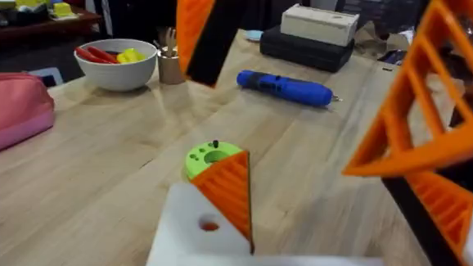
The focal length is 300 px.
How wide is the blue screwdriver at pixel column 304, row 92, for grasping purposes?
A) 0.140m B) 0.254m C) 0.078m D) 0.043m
D)

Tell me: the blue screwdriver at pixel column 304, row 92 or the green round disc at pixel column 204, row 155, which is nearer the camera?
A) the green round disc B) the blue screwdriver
A)

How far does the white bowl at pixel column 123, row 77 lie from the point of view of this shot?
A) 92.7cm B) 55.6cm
B)

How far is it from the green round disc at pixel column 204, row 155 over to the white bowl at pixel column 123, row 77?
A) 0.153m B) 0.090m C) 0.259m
C)

